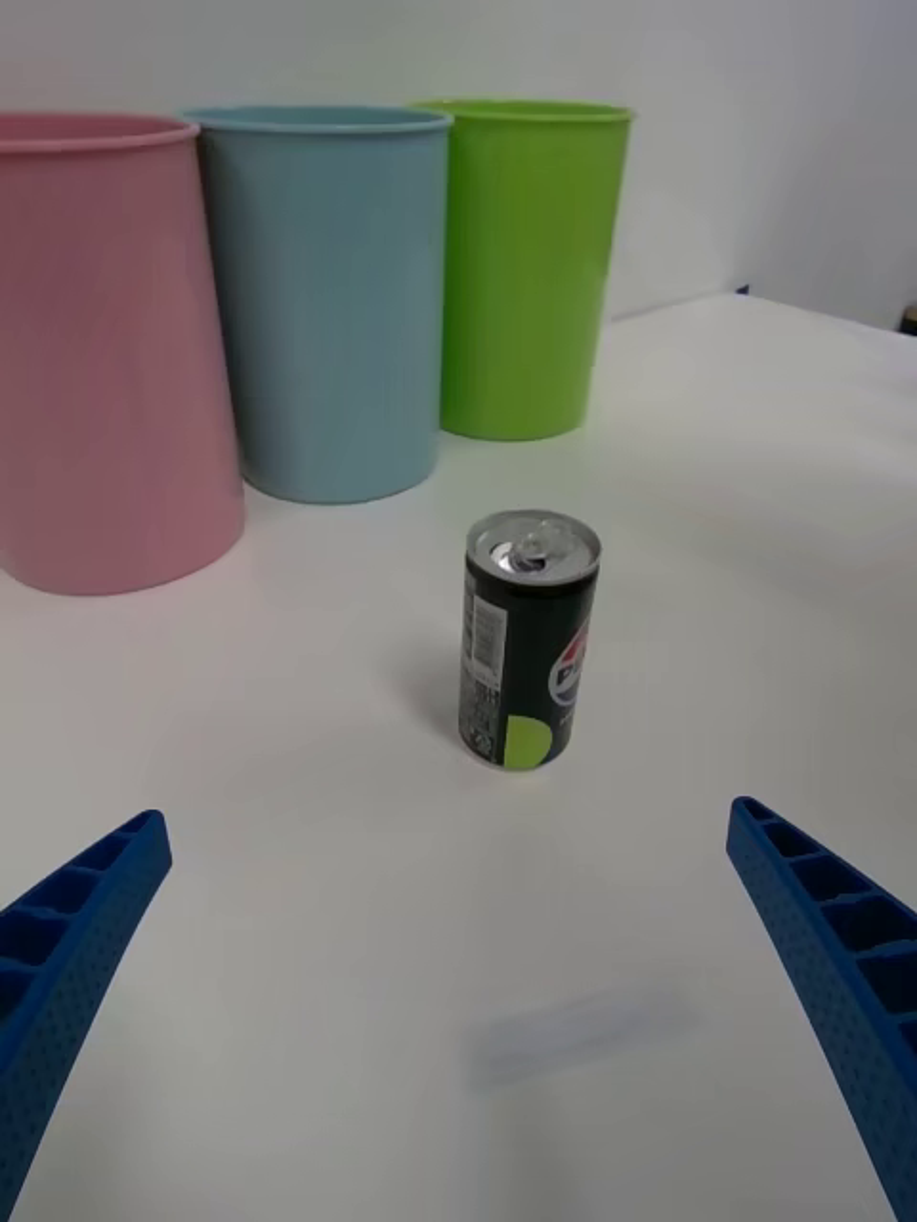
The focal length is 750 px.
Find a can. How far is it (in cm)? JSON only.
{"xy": [526, 592], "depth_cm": 27.4}
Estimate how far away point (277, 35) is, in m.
0.483
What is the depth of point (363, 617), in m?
0.419
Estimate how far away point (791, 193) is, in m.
0.951
